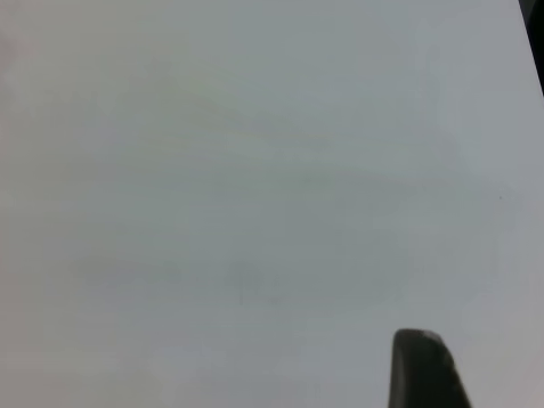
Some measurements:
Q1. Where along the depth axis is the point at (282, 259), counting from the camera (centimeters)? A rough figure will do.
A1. It's about 50 centimeters away.

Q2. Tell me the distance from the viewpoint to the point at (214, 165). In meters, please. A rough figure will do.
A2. 0.54 meters.

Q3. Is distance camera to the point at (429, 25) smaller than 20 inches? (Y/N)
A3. N

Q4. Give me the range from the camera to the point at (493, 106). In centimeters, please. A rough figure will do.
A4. It's roughly 59 centimeters from the lens.

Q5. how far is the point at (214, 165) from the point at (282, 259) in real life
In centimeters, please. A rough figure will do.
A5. Roughly 9 centimeters in a straight line.

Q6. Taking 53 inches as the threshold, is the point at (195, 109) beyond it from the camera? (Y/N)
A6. N

